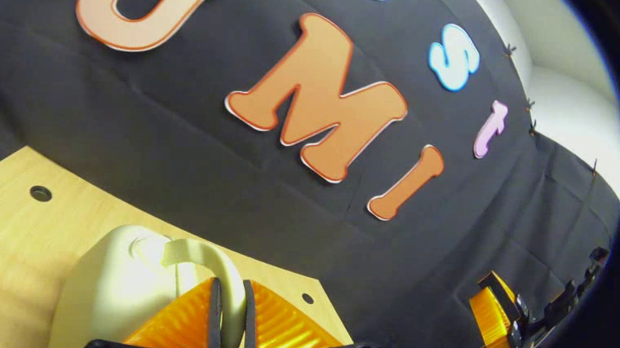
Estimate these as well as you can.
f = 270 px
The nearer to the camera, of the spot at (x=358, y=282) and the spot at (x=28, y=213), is the spot at (x=28, y=213).
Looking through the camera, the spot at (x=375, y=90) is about 606 mm away.
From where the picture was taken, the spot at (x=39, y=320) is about 168 mm away.
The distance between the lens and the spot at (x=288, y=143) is 601 mm.
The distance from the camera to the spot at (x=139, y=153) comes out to 503 mm.
